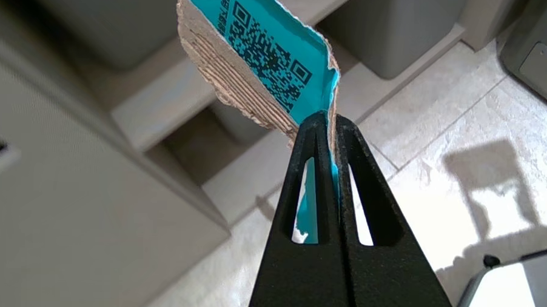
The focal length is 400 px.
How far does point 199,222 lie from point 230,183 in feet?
0.61

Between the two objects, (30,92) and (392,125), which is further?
(392,125)

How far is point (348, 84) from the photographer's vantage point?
92.0 cm

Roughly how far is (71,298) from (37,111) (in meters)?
0.37

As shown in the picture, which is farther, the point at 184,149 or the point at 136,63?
the point at 184,149

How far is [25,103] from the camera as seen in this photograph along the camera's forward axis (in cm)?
32.4

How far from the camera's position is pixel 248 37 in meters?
0.13

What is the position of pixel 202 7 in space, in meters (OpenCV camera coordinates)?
(-0.024, -0.049, 0.133)

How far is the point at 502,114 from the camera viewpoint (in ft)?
2.88

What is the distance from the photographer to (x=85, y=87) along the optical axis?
0.48 metres

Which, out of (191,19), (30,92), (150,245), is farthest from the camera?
(150,245)

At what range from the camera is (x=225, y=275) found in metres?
0.84

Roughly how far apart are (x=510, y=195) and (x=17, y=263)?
860mm

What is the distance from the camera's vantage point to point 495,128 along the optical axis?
86.7 cm

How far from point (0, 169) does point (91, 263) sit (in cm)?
24.9

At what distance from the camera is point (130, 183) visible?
1.610ft

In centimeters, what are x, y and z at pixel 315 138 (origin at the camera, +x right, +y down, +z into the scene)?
(1.2, -0.4, 11.5)

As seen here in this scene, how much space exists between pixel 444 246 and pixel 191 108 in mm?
593

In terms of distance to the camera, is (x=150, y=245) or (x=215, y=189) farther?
(x=215, y=189)

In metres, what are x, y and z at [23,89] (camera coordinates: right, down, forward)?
(-0.195, -0.050, 0.316)

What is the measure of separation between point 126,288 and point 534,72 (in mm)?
925

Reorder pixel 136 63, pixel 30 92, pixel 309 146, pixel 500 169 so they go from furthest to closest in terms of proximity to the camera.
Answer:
pixel 500 169 > pixel 136 63 > pixel 30 92 > pixel 309 146

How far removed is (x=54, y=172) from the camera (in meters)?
0.40
